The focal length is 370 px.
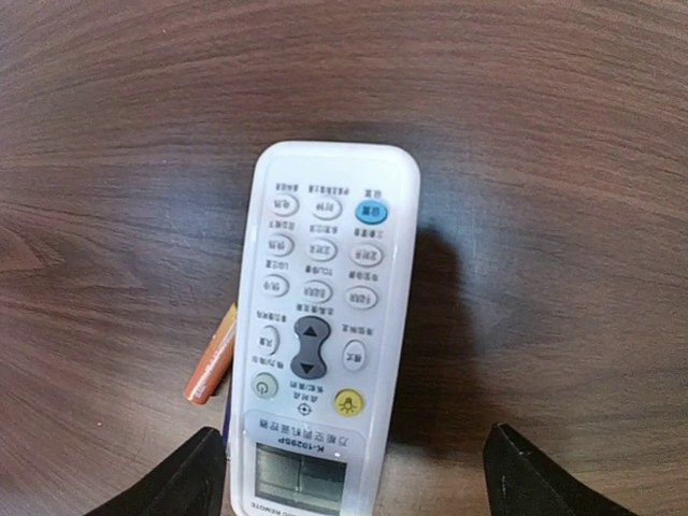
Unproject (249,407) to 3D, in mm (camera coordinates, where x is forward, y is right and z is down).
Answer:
(102, -30, 46)

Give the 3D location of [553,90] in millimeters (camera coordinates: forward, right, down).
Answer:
(110, 75, -61)

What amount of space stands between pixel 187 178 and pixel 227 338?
0.065 meters

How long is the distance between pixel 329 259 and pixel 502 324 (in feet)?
0.201

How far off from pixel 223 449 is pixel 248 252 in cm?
6.0

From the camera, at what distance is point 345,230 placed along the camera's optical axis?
0.098 meters

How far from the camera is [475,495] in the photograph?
110 millimetres

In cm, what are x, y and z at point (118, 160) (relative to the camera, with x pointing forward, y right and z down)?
(14.1, -10.6, -4.4)

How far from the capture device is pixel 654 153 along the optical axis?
102 millimetres

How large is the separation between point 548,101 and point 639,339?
0.093 meters

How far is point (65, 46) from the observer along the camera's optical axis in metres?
0.158

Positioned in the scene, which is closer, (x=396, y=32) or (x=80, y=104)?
(x=396, y=32)

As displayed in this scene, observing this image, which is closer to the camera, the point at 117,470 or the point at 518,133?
the point at 518,133

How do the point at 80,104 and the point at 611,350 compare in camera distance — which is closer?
the point at 611,350

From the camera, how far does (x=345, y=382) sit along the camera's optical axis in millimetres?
96

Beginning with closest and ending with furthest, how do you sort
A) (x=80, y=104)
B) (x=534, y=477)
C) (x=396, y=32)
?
1. (x=534, y=477)
2. (x=396, y=32)
3. (x=80, y=104)

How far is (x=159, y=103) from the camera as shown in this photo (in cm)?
13.8

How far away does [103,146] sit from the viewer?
144 millimetres

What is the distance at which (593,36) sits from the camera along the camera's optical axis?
4.20 inches

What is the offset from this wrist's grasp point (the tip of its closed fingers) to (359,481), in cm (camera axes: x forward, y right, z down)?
(0.3, 0.1, 1.3)

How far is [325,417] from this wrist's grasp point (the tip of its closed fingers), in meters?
0.013

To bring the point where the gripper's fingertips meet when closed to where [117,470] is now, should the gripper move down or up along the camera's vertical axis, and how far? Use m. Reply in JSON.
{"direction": "down", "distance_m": 0.055}

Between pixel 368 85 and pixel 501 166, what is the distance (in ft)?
0.181

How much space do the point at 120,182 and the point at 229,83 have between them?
2.61 inches

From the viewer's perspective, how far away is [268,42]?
13.0 cm

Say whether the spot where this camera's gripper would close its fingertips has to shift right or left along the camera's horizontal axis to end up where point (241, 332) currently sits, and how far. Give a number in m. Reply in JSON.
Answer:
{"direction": "left", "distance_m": 0.034}

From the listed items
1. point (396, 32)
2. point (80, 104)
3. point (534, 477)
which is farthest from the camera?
point (80, 104)
